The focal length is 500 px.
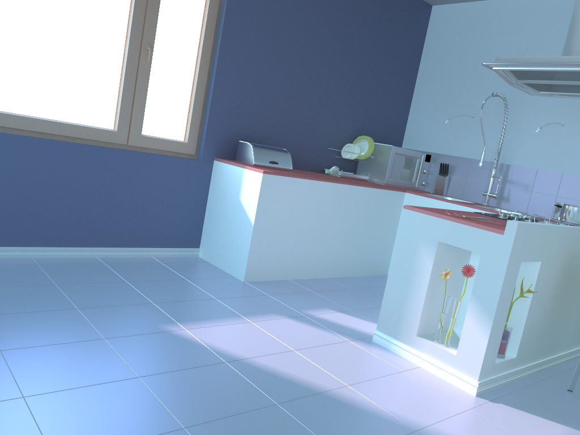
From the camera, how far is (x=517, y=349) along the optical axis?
248 centimetres

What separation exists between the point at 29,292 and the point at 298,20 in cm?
271

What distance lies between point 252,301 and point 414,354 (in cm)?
98

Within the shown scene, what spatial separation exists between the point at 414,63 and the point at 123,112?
2918mm

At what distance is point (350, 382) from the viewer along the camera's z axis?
215cm

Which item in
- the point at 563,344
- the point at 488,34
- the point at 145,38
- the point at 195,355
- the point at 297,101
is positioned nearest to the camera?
the point at 195,355

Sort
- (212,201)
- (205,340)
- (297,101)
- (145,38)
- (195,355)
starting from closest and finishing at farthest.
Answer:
1. (195,355)
2. (205,340)
3. (145,38)
4. (212,201)
5. (297,101)

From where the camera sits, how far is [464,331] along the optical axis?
91.3 inches

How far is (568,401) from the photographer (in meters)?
2.39

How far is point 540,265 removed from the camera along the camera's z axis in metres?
2.41

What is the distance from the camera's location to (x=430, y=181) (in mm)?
4750

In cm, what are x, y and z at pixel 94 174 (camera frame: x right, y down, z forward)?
(-122, -27, 315)

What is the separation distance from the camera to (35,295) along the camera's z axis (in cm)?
245

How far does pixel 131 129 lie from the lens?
3277mm

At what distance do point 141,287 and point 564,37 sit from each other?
3648 mm

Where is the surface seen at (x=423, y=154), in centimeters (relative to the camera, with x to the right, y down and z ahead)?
(125, -58, 468)

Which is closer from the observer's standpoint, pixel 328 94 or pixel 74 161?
pixel 74 161

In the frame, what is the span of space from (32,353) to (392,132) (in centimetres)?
383

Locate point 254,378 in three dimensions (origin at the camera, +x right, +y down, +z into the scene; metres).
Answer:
(-0.14, 0.65, 2.03)

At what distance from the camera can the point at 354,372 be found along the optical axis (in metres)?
2.26

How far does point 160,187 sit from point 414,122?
8.81 ft

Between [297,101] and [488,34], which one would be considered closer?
[297,101]

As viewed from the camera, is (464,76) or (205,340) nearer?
(205,340)
